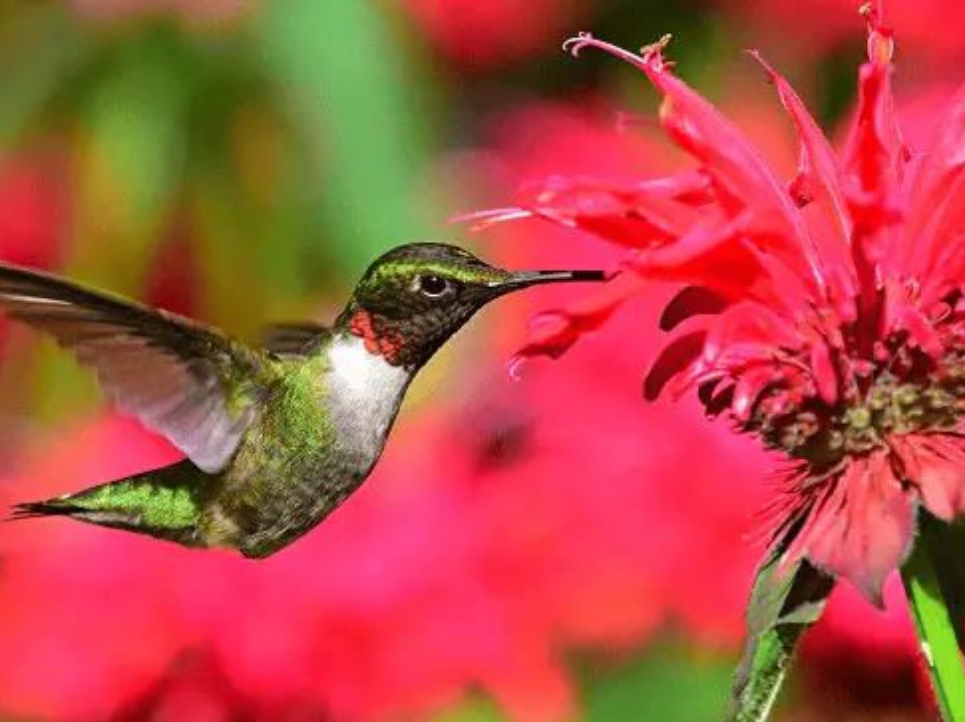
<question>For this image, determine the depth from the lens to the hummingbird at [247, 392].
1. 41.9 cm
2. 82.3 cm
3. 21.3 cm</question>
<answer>1</answer>
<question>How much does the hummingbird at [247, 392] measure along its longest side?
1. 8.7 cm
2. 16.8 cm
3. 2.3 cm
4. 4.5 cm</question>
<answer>1</answer>
